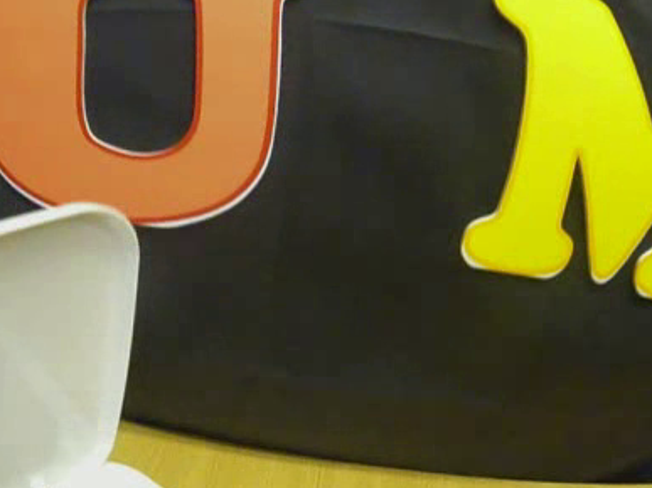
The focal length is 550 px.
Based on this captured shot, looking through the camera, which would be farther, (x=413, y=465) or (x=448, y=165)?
(x=413, y=465)

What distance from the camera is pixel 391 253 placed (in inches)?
18.51

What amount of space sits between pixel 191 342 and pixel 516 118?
0.379 meters

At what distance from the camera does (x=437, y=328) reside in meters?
0.494

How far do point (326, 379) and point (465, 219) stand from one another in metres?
0.214

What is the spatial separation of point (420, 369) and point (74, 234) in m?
0.408

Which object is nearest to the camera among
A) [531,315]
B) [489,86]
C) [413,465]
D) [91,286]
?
[91,286]

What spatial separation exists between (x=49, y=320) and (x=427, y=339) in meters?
0.384

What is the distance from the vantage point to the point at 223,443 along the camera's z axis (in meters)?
0.595

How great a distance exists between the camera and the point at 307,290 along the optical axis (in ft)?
1.571

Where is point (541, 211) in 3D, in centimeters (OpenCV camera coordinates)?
(19.9, -3.7, 45.9)

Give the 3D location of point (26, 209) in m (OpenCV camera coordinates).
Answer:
(-0.273, -0.042, 0.442)

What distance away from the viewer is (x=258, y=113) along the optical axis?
1.419ft

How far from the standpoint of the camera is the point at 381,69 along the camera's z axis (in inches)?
16.76

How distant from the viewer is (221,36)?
0.413 meters

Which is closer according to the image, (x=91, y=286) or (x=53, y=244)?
(x=53, y=244)

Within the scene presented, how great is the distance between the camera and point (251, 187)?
1.474ft

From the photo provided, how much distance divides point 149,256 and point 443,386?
0.320m

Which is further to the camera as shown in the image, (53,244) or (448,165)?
(448,165)

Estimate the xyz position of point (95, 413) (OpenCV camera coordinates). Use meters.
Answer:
(-0.104, 0.091, 0.223)

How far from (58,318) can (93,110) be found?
309 millimetres

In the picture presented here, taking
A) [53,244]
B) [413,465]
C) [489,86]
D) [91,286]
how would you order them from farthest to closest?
1. [413,465]
2. [489,86]
3. [91,286]
4. [53,244]

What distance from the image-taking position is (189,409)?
538 millimetres
